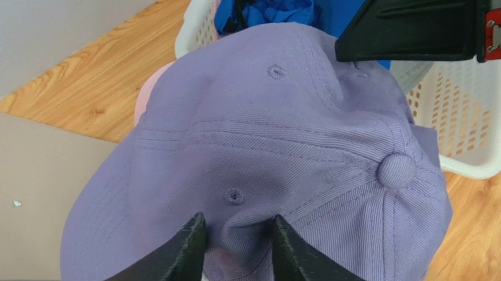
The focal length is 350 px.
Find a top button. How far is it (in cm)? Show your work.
Location: (397, 166)
Endpoints: (382, 184), (410, 157)
Size in the image = sqrt((410 - 382)^2 + (184 - 157)^2) = 39 px
Actual size ≈ 1.8 cm
Distance from the camera = focal length * actual size / size in the image = 350 * 1.8 / 39 = 16.2 cm
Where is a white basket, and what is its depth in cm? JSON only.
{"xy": [462, 95], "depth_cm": 42.2}
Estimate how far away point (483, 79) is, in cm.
40.4
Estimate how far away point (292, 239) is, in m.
0.12
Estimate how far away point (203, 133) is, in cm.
15.3
